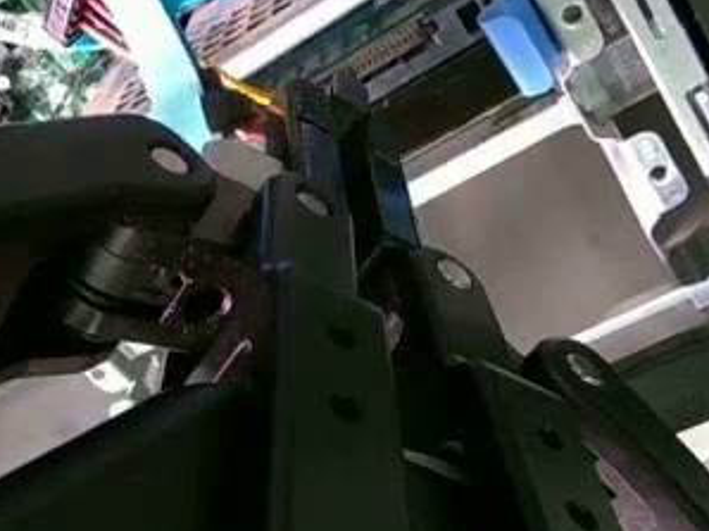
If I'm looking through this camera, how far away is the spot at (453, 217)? 30.2 centimetres.
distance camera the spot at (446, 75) 17.6 centimetres.
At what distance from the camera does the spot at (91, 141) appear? 10.6 centimetres.
